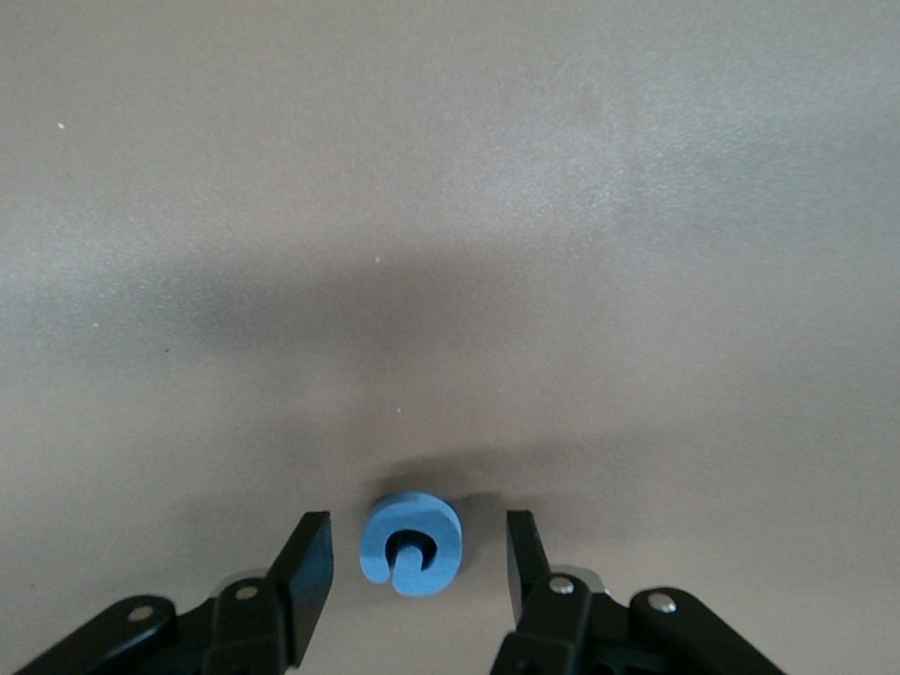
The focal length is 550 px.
The width of the round blue letter is 1.2 inches.
The depth of the round blue letter is 6.6 inches.
